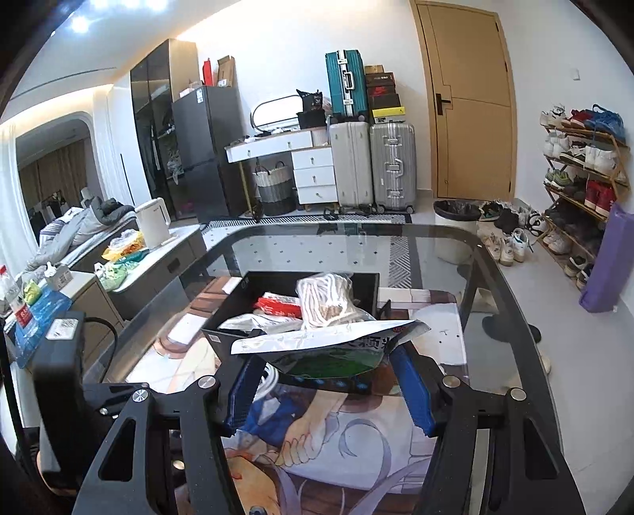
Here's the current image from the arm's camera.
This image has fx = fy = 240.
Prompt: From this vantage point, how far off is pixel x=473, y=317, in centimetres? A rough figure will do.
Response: 30 centimetres

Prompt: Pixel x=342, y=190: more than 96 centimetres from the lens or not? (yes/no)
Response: yes

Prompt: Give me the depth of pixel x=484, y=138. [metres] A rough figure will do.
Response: 1.70 metres

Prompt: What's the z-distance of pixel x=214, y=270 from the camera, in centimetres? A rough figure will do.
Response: 51 centimetres

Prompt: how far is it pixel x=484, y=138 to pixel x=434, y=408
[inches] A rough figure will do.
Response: 101 inches

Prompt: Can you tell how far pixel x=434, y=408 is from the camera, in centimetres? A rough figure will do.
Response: 6 centimetres

